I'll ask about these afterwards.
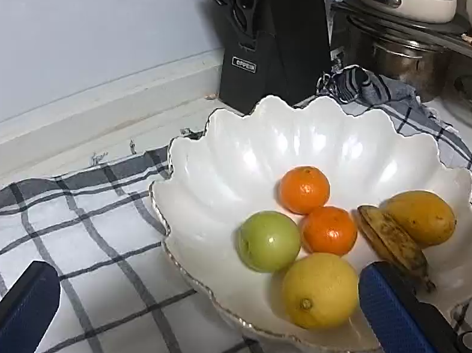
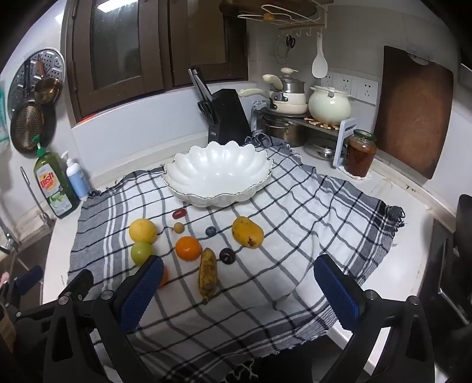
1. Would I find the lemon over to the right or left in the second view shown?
Left.
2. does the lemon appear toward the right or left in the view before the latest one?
Right.
